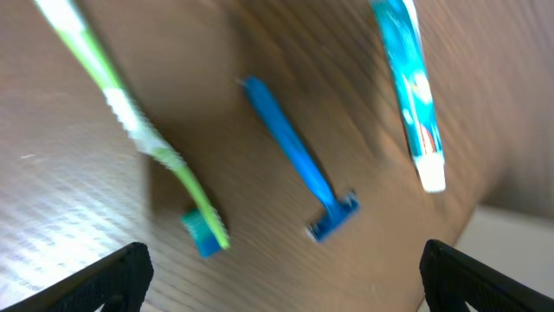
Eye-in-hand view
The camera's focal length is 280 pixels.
Operator: how far r the fingers from the teal toothpaste tube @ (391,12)
Use metres.
Robot: The gap from the gripper tips to the teal toothpaste tube is around 0.188 m.
